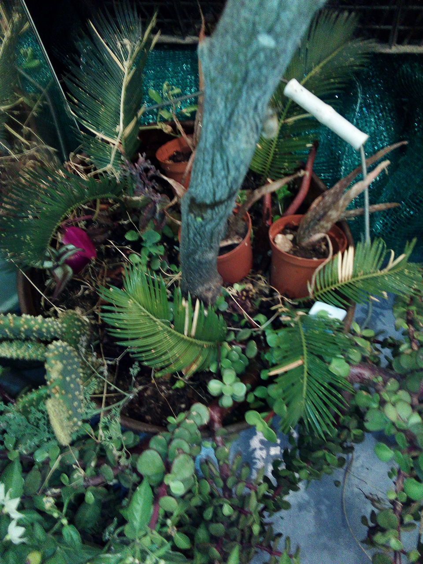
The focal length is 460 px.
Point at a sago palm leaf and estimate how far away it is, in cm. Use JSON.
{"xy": [318, 78], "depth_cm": 67.9}
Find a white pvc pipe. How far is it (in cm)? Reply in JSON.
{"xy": [325, 114], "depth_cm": 51.4}
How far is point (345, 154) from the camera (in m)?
0.803
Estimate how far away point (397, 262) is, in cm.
56.9
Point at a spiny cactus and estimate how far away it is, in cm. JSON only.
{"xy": [64, 389], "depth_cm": 52.5}
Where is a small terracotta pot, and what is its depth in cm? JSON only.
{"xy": [297, 266], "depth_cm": 65.6}
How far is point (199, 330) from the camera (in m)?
0.568
